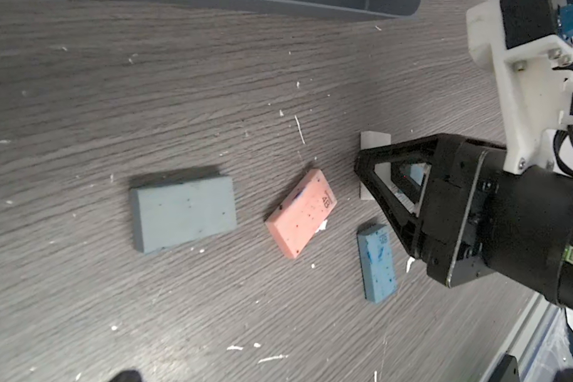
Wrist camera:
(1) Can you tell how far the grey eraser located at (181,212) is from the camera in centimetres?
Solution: It's about 18.3 cm away.
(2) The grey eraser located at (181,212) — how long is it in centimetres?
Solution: Around 4.5 cm, longest side.
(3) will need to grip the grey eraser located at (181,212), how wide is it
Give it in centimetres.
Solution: Around 2.5 cm across.
